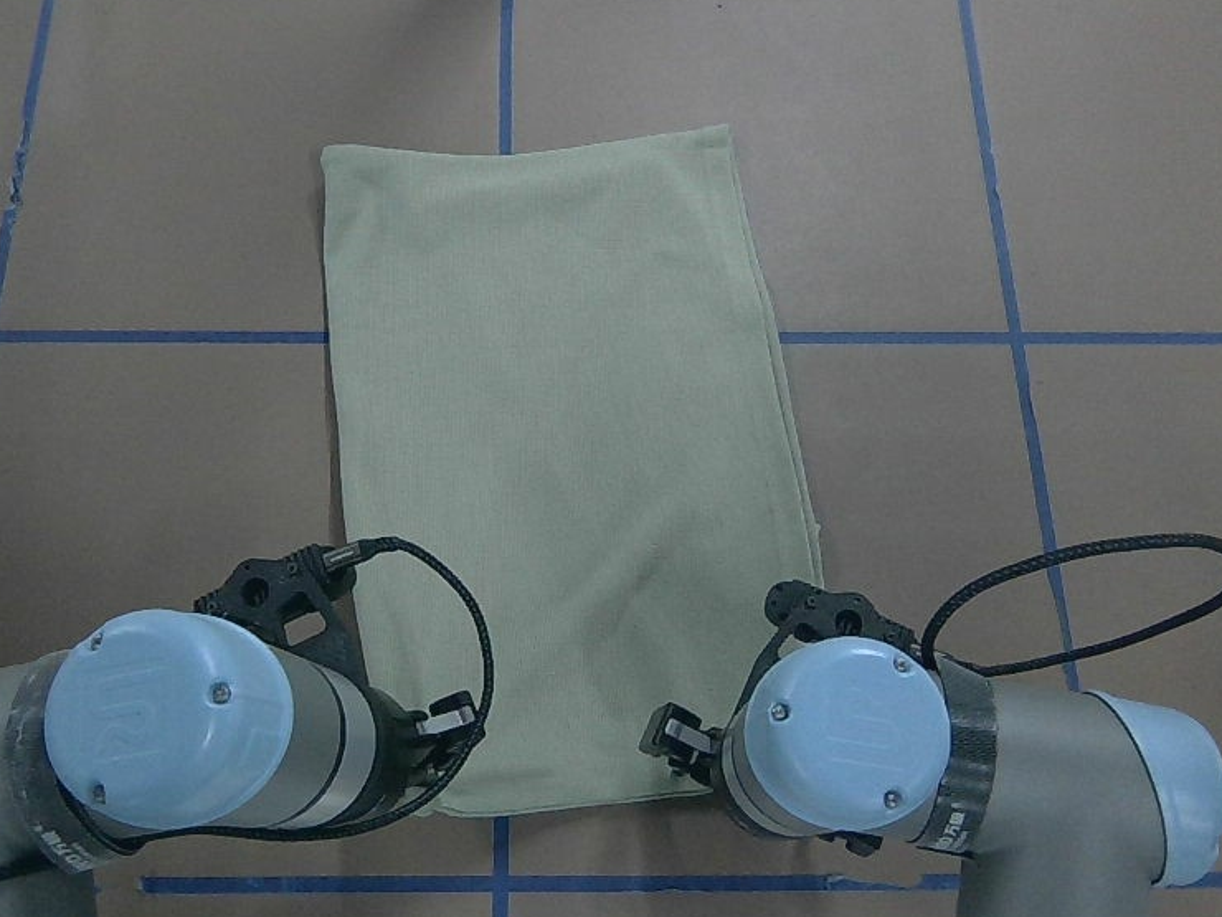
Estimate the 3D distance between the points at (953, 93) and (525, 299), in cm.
41.9
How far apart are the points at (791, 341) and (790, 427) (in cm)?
7.4
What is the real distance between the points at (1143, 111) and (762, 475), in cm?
48.3
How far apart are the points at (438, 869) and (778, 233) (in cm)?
54.8
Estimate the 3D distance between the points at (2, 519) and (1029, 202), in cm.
83.7
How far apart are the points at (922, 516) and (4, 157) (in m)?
0.79
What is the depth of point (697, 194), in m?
0.94
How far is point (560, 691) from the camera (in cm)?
79.9
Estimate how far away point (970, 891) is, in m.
0.49
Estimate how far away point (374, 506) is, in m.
0.81
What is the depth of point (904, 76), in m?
0.99
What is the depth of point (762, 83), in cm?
98.4
